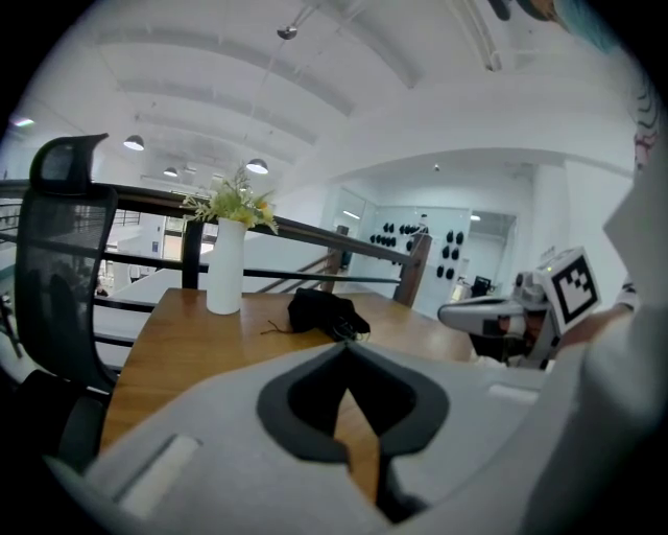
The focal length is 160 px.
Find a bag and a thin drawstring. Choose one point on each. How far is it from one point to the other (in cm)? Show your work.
Bag: at (324, 312), depth ~ 44.1 cm
Thin drawstring: at (276, 328), depth ~ 40.1 cm
Gap in the image plane ~ 13.6 cm
Depth gap = 44.1 - 40.1 = 4.0 cm
Distance = sqrt(gap in the image plane**2 + depth gap**2) = sqrt(13.6**2 + 4.0**2) = 14.2 cm
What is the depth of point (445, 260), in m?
3.362
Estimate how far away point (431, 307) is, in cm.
350.1
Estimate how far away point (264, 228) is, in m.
0.615
